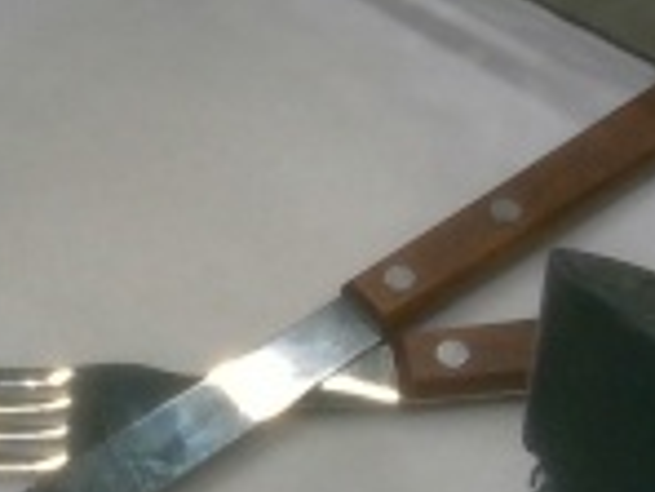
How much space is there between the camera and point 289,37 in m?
0.256

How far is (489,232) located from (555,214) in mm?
15

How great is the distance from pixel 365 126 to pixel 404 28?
1.39 inches

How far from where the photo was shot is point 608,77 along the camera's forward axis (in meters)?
0.241

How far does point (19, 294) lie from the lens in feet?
0.688

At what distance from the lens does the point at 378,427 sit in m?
0.189

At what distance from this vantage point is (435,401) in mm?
187

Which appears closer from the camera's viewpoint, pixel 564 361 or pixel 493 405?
pixel 564 361

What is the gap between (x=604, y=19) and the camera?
0.242m

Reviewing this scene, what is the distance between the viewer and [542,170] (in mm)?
211

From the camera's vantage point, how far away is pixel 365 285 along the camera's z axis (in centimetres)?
19.4

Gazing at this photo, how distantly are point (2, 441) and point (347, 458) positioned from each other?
2.71 inches

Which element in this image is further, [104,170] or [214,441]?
[104,170]

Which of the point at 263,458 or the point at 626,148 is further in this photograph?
the point at 626,148

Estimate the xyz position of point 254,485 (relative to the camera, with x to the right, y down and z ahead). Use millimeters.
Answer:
(-14, 45, 182)

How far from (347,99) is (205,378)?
0.084 metres

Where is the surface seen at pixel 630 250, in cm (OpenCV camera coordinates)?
(6.1, 0.1, 21.2)
